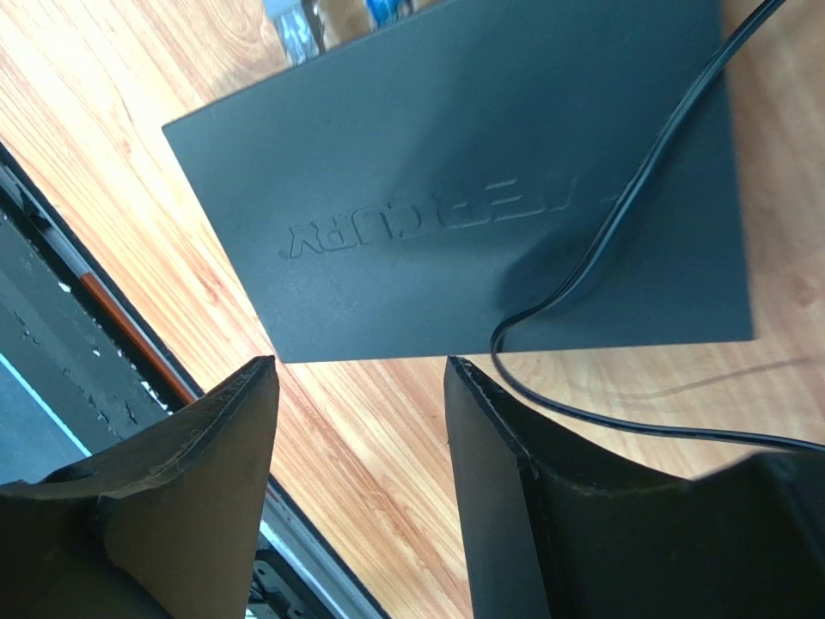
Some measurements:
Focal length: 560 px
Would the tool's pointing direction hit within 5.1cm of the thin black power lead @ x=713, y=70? No
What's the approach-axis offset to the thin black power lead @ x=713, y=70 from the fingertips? 0.9in
